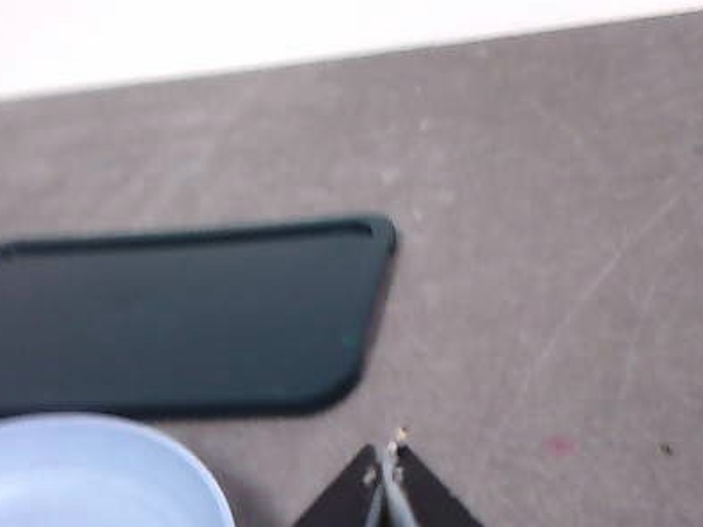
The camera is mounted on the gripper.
Q: would 59 cm of forward travel leave the gripper short of the black tray located at (226, 322)
a: Yes
b: No
A: b
Q: Would a move to the left bring the gripper in line with the black tray located at (226, 322)?
a: No
b: Yes
A: b
